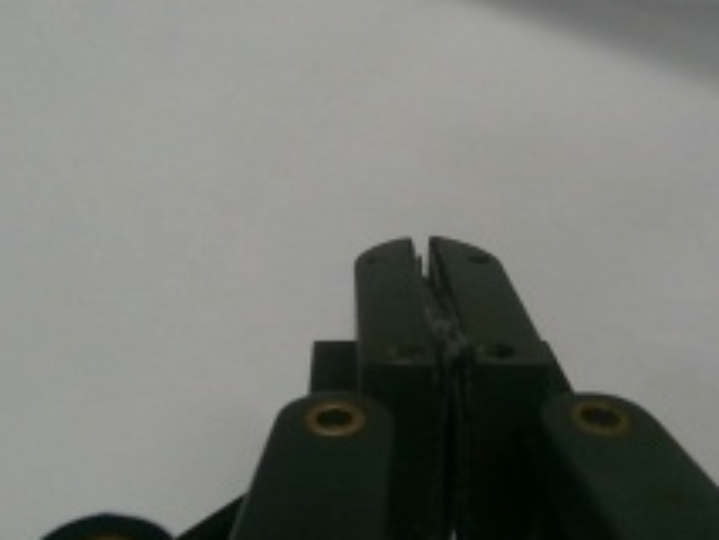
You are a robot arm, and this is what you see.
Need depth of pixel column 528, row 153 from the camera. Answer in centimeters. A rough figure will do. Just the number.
21
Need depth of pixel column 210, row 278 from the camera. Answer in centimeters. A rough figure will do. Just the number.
20
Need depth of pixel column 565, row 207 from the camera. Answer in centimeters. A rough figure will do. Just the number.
19
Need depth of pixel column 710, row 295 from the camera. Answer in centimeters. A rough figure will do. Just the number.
18
